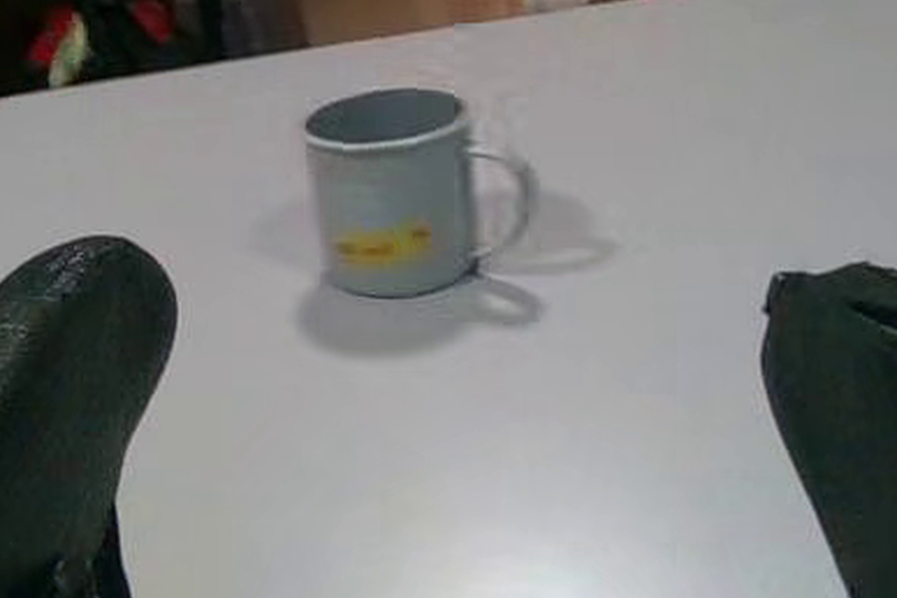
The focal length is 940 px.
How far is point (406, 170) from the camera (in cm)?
38.2
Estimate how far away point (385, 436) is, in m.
0.344
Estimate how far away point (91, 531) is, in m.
0.079
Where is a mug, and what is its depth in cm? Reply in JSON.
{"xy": [392, 193], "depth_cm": 38.7}
